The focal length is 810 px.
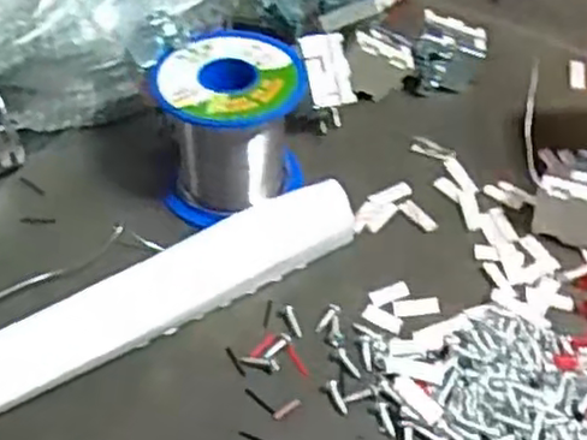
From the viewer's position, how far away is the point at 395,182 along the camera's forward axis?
393 millimetres

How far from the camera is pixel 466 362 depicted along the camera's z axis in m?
0.315

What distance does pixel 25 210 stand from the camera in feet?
1.198

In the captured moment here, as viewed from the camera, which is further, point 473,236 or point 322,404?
point 473,236

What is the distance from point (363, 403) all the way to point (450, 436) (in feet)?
0.111

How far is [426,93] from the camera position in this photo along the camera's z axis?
1.441ft

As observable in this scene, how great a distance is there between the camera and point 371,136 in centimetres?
41.6

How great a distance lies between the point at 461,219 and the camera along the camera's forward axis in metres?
0.376

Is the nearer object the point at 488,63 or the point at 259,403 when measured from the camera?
the point at 259,403

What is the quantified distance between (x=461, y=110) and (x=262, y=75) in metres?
0.136

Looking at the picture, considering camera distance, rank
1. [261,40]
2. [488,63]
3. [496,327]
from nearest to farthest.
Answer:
[496,327], [261,40], [488,63]

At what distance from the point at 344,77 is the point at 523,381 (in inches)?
6.63

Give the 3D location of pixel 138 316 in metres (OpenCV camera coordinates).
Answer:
(-0.060, 0.038, 0.314)

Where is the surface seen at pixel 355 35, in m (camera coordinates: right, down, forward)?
(0.031, -0.092, 0.404)

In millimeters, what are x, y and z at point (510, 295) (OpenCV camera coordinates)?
(92, 32, 346)

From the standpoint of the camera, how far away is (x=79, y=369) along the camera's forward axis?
0.302 m

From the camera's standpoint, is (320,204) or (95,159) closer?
(320,204)

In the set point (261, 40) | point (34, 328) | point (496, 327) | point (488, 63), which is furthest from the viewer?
point (488, 63)

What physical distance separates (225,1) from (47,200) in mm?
137

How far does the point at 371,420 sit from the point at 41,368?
124 millimetres

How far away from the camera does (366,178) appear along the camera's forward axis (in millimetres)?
393

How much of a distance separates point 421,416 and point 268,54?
0.166m

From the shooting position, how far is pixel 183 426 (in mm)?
295
